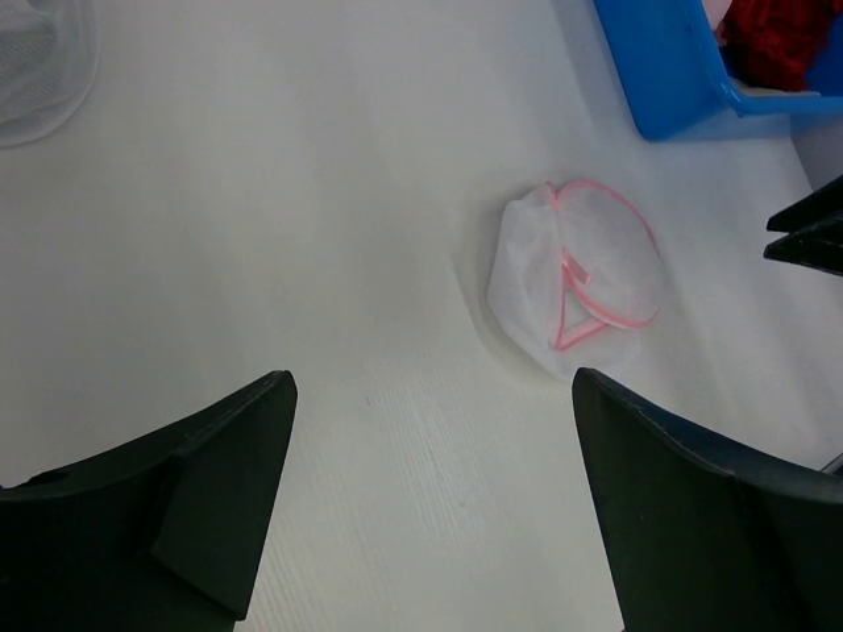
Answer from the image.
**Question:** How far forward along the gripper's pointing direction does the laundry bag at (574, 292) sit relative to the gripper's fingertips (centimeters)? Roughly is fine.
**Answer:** 25 centimeters

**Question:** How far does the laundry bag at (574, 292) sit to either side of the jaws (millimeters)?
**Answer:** right by 136 millimeters

